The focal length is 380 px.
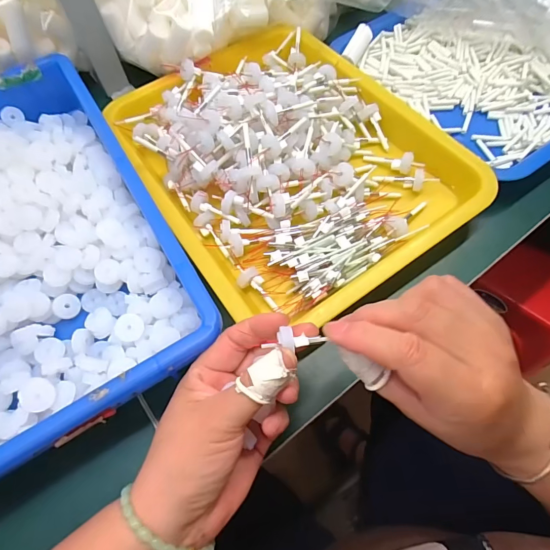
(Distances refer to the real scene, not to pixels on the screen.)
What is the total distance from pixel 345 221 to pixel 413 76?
8.61 inches

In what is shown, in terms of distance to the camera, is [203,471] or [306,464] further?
[306,464]

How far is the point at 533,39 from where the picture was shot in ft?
1.397

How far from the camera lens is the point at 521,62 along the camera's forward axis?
0.420m

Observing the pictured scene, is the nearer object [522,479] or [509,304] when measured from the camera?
[522,479]

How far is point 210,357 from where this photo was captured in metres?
0.246

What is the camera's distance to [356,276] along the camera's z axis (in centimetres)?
30.6

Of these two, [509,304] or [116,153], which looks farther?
[509,304]

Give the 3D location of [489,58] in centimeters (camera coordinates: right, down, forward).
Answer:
(24.5, -24.7, 42.9)

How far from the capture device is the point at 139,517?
0.659 feet

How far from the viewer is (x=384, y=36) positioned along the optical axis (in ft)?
1.468

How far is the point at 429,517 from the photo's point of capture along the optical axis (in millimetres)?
477

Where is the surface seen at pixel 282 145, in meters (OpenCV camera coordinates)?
(0.006, -0.115, 0.332)

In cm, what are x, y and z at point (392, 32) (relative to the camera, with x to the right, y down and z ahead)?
(14.0, -28.9, 44.8)

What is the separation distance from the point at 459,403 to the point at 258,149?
0.258 metres

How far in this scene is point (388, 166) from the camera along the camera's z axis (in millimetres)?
374

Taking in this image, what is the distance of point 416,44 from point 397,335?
16.07 inches

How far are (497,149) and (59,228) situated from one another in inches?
16.77

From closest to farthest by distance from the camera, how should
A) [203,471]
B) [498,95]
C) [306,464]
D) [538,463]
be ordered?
[203,471] → [538,463] → [498,95] → [306,464]

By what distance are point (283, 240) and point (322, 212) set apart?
47mm

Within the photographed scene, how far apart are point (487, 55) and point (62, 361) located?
1.753 ft

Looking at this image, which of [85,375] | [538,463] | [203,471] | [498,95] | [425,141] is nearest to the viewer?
[203,471]

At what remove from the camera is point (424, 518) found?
1.579 feet
